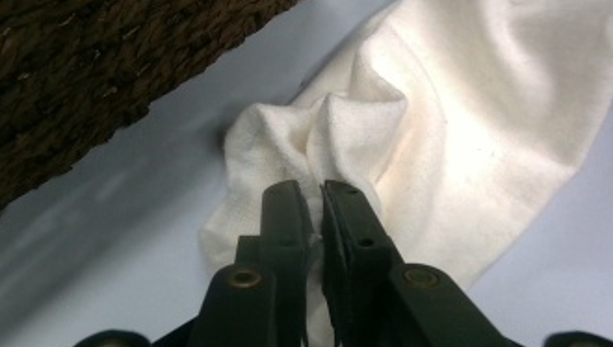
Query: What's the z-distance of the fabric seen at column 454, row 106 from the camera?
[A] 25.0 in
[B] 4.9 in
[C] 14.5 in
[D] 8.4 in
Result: B
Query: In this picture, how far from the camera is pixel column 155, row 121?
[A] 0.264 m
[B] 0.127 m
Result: B
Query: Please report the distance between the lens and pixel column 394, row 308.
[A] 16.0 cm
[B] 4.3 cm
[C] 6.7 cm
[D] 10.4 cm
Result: C
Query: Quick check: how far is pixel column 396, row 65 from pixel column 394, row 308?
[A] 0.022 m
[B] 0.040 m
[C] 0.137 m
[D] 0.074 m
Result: D
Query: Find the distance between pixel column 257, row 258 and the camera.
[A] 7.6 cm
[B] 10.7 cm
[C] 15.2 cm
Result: A
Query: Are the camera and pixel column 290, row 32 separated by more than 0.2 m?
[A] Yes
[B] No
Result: B
